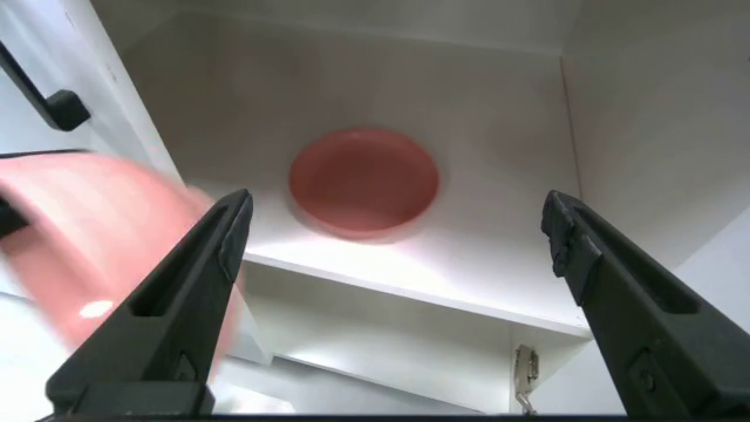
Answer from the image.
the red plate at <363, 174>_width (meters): 0.148
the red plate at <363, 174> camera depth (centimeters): 42.1
